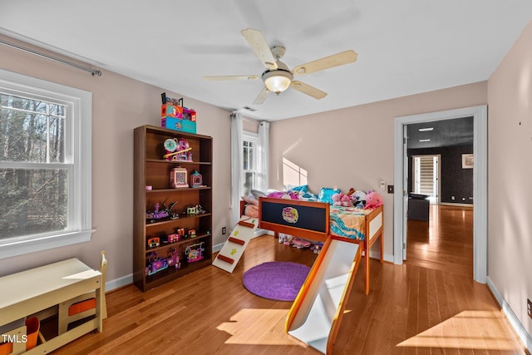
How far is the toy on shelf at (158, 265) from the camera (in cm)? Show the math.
Edges: (154, 251), (154, 274)
Actual size ≈ 28.0 cm
Apparent size = 274 − 251 = 23 px
Focal length ≈ 220 px
Distance from the camera = focal length × actual size / apparent size = 220 × 28.0 / 23 = 267.8 cm
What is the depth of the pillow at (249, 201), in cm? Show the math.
Edges: (242, 199), (258, 202)
Actual size ≈ 29.6 cm
Apparent size = √((258 − 242)² + (202 − 199)²) = 16 px
Distance from the camera = focal length × actual size / apparent size = 220 × 29.6 / 16 = 407.0 cm
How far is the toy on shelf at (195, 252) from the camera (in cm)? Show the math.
Edges: (194, 243), (194, 262)
Actual size ≈ 26.6 cm
Apparent size = 262 − 243 = 19 px
Distance from the camera = focal length × actual size / apparent size = 220 × 26.6 / 19 = 308.0 cm
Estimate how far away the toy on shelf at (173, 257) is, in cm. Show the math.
Edges: (173, 248), (175, 269)
Actual size ≈ 27.6 cm
Apparent size = √((175 − 173)² + (269 − 248)²) = 21 px
Distance from the camera = focal length × actual size / apparent size = 220 × 27.6 / 21 = 289.1 cm
